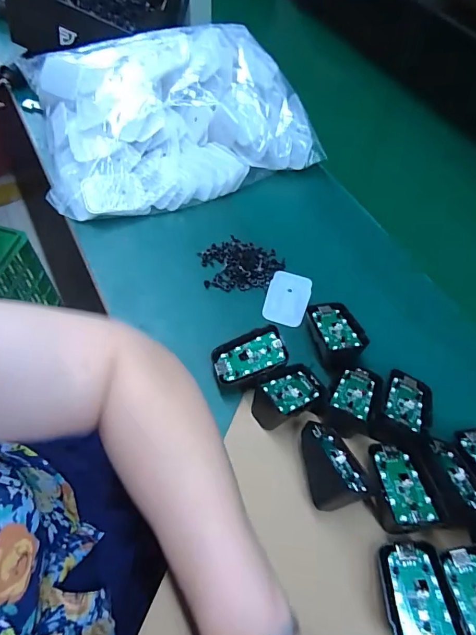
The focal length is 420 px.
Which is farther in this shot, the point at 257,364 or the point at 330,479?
the point at 257,364

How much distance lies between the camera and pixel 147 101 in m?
0.505

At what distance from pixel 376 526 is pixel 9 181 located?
1713 millimetres

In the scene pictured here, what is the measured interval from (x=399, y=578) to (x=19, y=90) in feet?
2.526

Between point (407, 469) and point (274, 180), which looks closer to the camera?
point (407, 469)

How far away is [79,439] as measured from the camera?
18.50 inches

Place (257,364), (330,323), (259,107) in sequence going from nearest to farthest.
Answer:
(257,364) < (330,323) < (259,107)

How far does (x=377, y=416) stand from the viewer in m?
0.357

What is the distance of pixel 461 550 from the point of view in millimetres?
321

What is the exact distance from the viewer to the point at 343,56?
875 mm

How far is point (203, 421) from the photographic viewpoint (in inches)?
11.69

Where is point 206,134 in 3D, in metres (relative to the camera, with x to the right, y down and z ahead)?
(-0.042, -0.241, 0.554)

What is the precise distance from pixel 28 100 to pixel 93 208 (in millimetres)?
268

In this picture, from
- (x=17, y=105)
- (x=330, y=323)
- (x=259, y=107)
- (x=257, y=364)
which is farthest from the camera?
(x=17, y=105)

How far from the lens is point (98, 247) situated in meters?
0.517

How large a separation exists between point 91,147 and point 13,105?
0.212 m

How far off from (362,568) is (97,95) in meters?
0.568

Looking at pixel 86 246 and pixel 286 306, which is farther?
pixel 86 246

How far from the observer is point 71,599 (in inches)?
12.30

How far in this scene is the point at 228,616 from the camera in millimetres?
240

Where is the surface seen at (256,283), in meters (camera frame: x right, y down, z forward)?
(0.020, -0.038, 0.470)

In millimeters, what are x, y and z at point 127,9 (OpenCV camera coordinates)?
(-186, -513, 702)

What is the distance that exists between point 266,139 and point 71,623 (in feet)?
1.758
